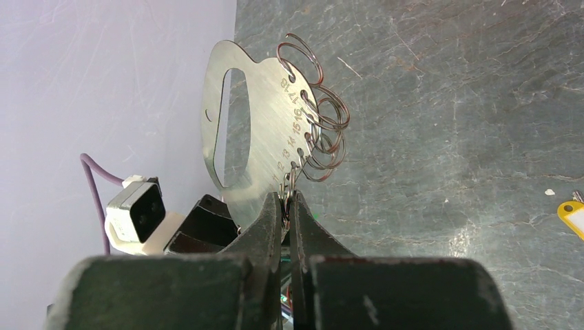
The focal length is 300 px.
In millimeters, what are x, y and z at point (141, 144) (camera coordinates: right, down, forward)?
(-347, -50, 686)

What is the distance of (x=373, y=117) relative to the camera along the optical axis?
1.454ft

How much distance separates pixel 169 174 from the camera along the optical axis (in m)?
0.736

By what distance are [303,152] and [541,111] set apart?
0.308 metres

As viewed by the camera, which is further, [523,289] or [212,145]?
[523,289]

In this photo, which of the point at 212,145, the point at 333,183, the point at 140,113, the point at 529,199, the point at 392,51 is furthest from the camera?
the point at 140,113

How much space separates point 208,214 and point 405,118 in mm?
288

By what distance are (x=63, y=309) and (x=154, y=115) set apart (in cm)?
74.4

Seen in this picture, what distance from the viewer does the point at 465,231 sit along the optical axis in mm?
346

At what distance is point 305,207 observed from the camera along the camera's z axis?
0.121 m

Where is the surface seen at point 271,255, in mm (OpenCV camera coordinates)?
(-5, 23, 76)

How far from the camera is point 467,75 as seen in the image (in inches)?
13.80

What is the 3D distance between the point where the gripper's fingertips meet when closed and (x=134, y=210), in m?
0.159

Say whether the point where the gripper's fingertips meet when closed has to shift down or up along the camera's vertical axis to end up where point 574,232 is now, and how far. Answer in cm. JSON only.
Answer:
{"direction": "down", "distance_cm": 4.5}

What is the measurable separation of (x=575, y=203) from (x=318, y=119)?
1.013 feet

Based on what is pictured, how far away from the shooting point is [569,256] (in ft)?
0.921

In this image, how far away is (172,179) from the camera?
743mm

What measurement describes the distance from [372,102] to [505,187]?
205 millimetres

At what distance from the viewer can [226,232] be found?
287 mm

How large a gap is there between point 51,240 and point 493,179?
770 mm

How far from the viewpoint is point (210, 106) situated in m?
0.176

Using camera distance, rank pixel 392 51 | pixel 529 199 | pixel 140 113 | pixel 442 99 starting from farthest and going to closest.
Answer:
pixel 140 113 > pixel 392 51 > pixel 442 99 > pixel 529 199

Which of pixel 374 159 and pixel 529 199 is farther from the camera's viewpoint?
pixel 374 159

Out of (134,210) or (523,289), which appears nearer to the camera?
(134,210)

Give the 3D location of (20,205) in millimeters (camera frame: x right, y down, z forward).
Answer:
(-514, 77, 558)

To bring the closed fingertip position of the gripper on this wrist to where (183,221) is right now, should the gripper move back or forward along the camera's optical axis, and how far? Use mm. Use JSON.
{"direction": "forward", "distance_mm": 129}

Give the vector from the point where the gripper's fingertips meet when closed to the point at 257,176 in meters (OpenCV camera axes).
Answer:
(-0.016, -0.012, 0.016)
